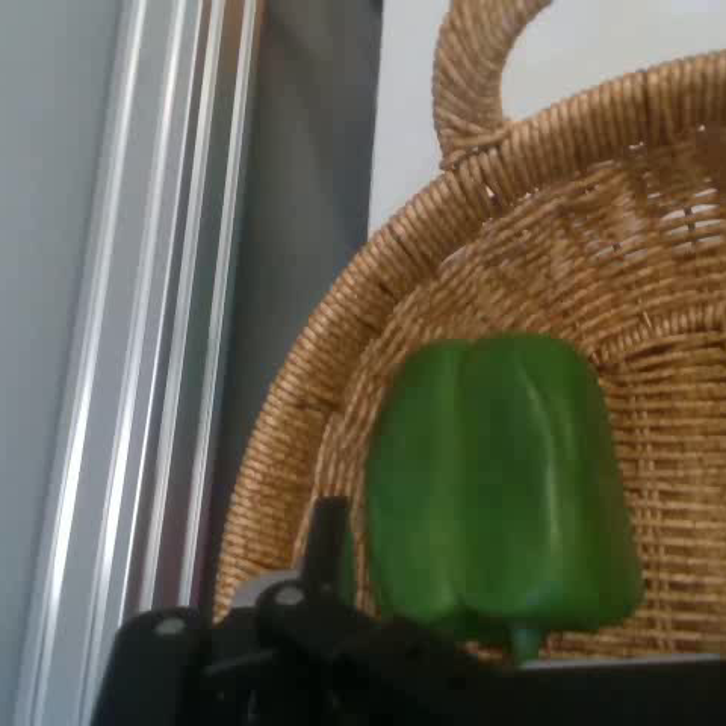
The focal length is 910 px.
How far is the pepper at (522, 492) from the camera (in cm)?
23.9
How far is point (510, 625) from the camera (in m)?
0.224
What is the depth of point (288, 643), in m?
0.122
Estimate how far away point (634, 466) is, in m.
0.272
